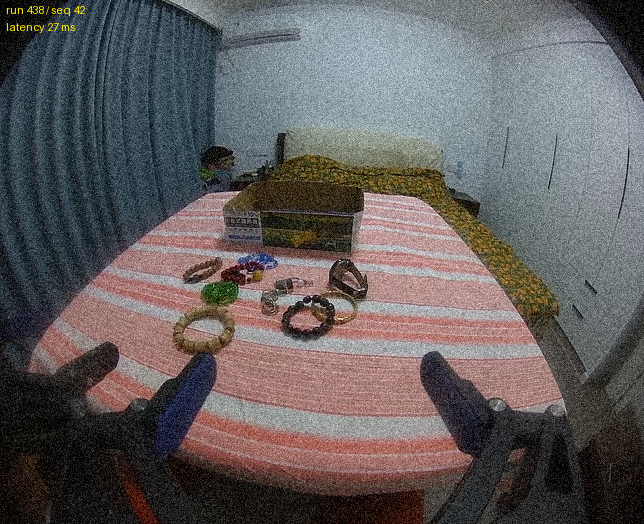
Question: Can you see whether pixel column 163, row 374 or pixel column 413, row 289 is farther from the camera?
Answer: pixel column 413, row 289

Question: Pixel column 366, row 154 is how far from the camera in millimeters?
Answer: approximately 2192 millimeters

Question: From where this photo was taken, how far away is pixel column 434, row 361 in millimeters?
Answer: approximately 97 millimeters

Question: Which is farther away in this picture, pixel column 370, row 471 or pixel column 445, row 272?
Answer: pixel column 445, row 272

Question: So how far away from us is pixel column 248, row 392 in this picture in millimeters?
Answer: approximately 238 millimeters

